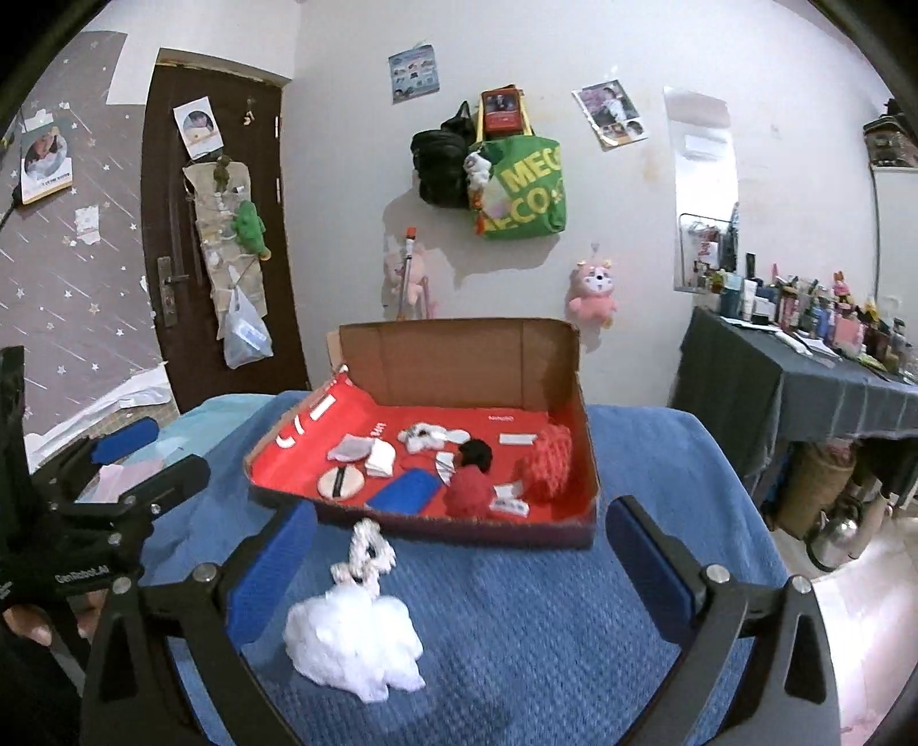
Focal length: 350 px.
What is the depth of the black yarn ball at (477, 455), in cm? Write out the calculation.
Actual size ~ 4.0 cm
Opposite edges: (458, 448), (492, 460)
Apparent size = sqrt((492 - 458)**2 + (460 - 448)**2) = 36 px
Depth = focal length * actual size / apparent size = 350 * 4.0 / 36 = 38.9 cm
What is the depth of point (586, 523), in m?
0.255
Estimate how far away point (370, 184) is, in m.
1.263
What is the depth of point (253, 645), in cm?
19.2
